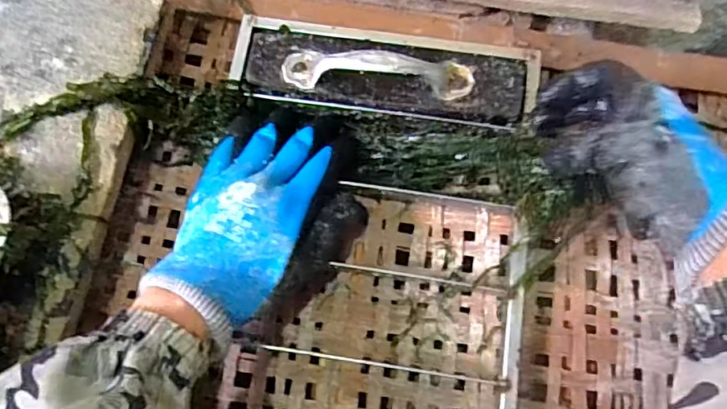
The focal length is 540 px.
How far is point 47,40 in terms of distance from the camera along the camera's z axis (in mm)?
421

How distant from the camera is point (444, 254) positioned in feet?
1.368

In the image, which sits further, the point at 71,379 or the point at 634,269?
the point at 634,269

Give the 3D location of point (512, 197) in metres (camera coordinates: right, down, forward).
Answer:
(0.109, -0.005, 0.397)

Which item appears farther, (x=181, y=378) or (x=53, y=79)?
(x=53, y=79)

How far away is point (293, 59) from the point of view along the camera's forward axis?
16.93 inches

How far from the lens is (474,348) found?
0.396 metres

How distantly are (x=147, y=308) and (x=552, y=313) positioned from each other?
0.280 meters

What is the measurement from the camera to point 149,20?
16.57 inches

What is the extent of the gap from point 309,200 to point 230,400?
15.7cm

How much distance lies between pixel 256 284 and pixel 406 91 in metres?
0.189

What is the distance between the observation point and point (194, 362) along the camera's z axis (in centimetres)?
30.5

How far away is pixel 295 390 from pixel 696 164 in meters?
0.296

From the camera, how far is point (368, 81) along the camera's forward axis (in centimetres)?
42.5

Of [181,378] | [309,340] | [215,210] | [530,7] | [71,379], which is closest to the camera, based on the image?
[71,379]

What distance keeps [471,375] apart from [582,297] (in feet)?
0.332

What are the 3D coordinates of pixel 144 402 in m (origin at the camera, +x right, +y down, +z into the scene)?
(-0.107, 0.096, 0.264)

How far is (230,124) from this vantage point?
1.344 ft

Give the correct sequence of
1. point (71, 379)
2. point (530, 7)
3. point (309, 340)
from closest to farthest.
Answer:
point (71, 379), point (309, 340), point (530, 7)

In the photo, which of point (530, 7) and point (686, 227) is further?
point (530, 7)

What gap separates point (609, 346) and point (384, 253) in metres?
0.177

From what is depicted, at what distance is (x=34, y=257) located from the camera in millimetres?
368

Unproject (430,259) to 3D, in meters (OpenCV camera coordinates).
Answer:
(0.052, 0.043, 0.420)
